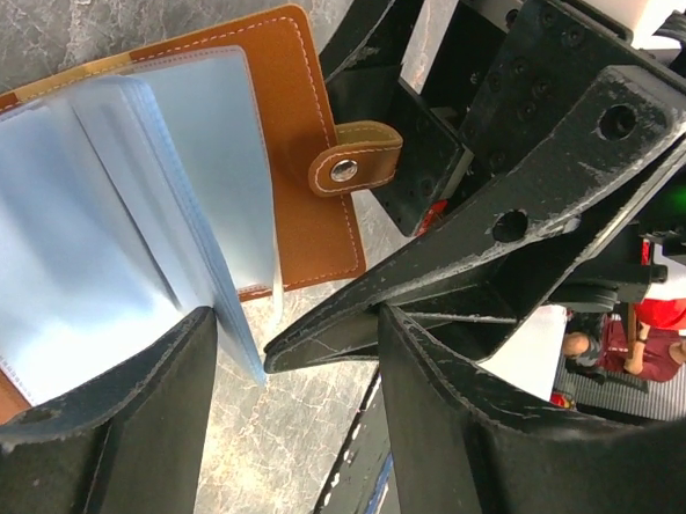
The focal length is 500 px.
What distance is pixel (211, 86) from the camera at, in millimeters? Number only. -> 142
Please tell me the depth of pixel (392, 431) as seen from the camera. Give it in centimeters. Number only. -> 12.3
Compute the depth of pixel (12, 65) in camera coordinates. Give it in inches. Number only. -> 5.5
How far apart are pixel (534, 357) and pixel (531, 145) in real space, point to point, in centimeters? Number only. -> 68.8
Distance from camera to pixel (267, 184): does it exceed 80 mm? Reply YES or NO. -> YES
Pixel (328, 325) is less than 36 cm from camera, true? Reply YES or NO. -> YES
